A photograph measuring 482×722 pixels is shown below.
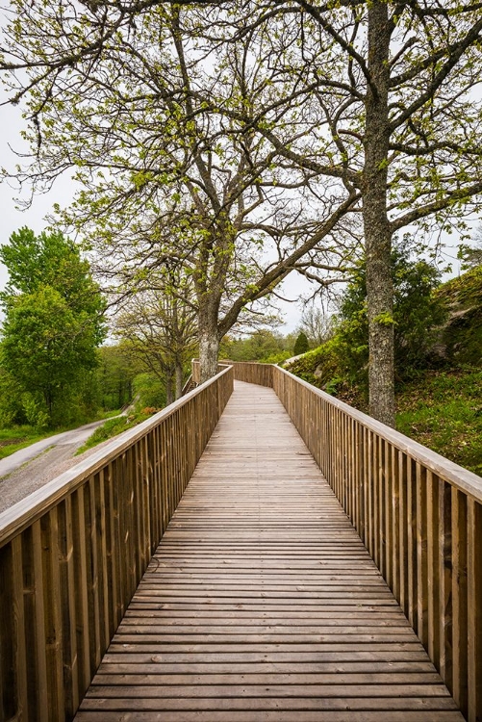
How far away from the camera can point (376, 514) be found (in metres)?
2.97

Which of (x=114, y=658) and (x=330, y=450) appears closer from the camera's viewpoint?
(x=114, y=658)

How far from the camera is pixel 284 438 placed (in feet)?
24.1

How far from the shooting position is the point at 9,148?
6.22 meters

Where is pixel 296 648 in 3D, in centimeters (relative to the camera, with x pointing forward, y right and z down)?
(211, 31, 157)

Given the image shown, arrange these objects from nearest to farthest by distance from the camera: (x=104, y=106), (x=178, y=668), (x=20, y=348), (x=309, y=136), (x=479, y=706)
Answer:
1. (x=479, y=706)
2. (x=178, y=668)
3. (x=104, y=106)
4. (x=309, y=136)
5. (x=20, y=348)

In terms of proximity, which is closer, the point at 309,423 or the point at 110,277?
the point at 309,423

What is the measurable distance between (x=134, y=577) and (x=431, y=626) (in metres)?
1.83

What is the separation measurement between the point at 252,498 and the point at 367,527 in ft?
4.97

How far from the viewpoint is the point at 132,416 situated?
2436cm

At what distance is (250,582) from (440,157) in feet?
25.6

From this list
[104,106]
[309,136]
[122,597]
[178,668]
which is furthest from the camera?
[309,136]

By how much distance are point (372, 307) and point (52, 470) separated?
13.9 metres

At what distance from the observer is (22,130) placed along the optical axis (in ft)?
23.5

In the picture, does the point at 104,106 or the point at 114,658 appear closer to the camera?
the point at 114,658

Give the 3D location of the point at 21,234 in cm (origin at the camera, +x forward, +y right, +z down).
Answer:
(2717, -1548, -893)

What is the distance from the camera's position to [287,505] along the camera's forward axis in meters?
4.16

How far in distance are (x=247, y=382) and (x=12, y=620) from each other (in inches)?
902

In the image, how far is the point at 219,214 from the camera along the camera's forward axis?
24.2 ft

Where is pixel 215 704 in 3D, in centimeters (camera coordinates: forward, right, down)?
(177, -12, 158)

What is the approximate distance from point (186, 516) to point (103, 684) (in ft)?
6.67

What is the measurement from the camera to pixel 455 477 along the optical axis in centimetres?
176

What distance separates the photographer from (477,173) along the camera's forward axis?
20.1 ft
